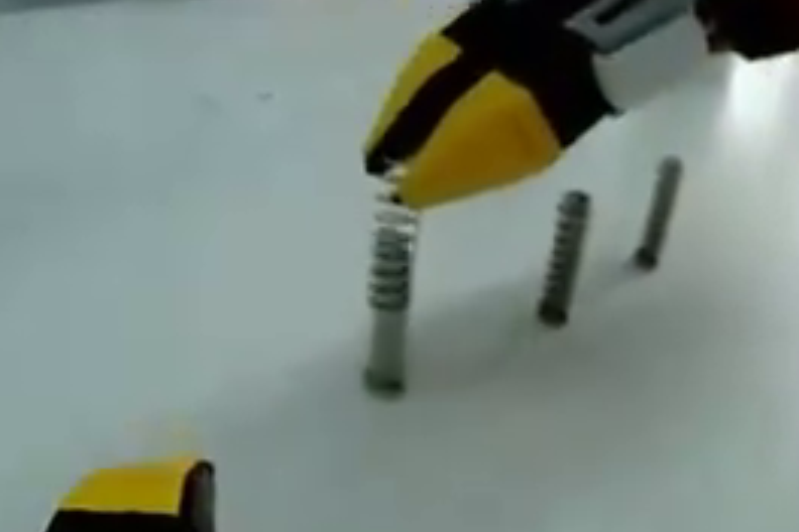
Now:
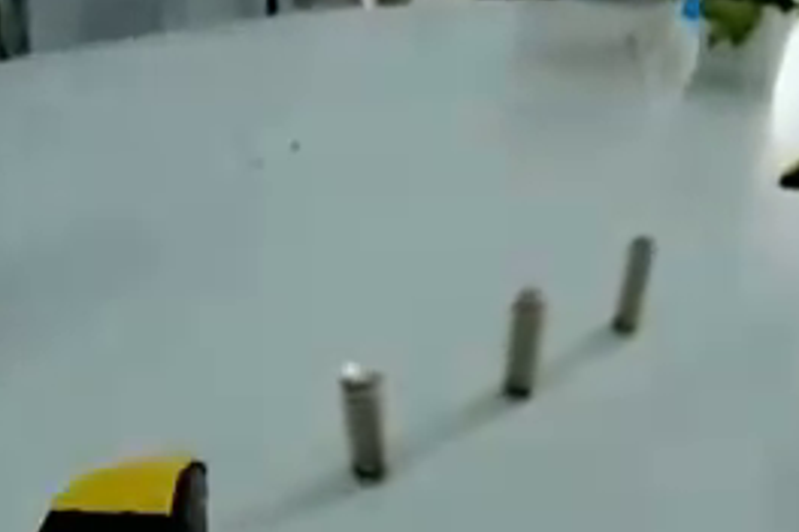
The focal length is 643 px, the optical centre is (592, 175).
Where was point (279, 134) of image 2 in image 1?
[245, 89]
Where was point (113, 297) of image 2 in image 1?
[72, 232]
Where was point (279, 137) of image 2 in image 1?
[245, 92]
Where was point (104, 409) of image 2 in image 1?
[64, 348]
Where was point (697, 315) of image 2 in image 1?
[716, 257]
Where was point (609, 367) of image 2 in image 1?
[643, 300]
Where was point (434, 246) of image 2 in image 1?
hidden
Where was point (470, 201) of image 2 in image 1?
hidden
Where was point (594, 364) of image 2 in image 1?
[626, 297]
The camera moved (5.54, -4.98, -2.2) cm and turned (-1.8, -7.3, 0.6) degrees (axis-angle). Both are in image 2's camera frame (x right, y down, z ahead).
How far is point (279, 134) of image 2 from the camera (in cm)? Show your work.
Match in image 1: (245, 89)
Lens distortion: too large to triangulate
Depth ≈ 55.4 cm
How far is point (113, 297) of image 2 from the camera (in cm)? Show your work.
Match in image 1: (72, 232)
Lens distortion: too large to triangulate
Depth ≈ 29.9 cm
